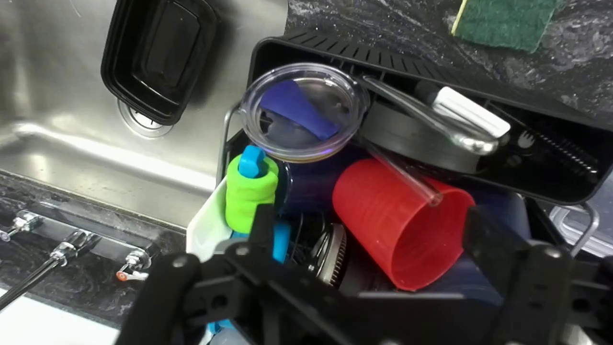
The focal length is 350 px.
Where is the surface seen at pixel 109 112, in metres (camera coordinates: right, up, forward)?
(-0.376, 0.118, 0.672)

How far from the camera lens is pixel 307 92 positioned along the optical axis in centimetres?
26.9

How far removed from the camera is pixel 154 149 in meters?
0.689

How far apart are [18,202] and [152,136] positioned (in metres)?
0.253

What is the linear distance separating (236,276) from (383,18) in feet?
1.124

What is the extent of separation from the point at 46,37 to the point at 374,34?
1.954 feet

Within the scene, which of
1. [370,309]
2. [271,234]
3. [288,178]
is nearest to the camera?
[370,309]

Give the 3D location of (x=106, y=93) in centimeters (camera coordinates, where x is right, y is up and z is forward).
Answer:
(-37.2, 15.1, 65.5)

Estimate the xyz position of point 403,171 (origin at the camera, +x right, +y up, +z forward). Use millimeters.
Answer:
(63, 2, 227)

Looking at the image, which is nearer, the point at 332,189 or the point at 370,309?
the point at 370,309

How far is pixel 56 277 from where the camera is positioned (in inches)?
23.44

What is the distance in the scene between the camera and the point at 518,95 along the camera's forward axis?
26.8 centimetres

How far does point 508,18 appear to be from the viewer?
33.4 cm

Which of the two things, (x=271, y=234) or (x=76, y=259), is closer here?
(x=271, y=234)

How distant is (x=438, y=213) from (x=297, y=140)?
11.4 centimetres

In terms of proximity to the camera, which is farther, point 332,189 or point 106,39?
point 106,39

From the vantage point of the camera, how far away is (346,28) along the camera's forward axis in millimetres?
382

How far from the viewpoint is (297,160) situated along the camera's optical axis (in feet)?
0.797

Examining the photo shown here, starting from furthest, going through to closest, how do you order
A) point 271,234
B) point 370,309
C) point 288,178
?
point 288,178 > point 271,234 > point 370,309

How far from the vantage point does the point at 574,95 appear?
0.362 meters

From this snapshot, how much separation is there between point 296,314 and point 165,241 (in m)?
0.558

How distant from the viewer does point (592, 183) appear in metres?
0.275

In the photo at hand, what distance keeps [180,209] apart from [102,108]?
0.252 metres
